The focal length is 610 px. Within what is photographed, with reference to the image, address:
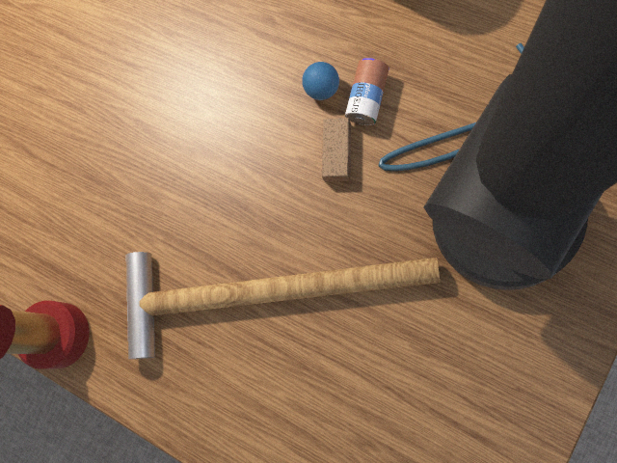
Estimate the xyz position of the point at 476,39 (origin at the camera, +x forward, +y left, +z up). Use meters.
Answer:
(0.648, -0.178, 0.203)

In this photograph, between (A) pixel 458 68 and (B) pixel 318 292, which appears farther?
(A) pixel 458 68

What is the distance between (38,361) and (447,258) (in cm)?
43.1

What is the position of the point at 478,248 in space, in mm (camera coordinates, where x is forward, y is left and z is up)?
(499, -138, -14)

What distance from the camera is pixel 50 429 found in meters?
1.548

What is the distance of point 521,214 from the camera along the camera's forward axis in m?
0.411

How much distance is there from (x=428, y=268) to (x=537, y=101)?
330 mm

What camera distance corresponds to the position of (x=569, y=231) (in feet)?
1.400

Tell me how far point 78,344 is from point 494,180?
1.533 ft

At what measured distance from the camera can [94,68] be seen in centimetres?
73.8

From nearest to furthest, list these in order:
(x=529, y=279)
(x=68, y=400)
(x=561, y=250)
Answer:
1. (x=561, y=250)
2. (x=529, y=279)
3. (x=68, y=400)

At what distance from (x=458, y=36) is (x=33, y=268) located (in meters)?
0.538

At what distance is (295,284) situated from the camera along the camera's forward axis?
608 millimetres

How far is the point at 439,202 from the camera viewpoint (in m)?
0.444

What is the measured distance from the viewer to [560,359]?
1.866 ft

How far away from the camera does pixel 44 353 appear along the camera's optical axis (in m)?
0.636

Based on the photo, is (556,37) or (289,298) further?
(289,298)
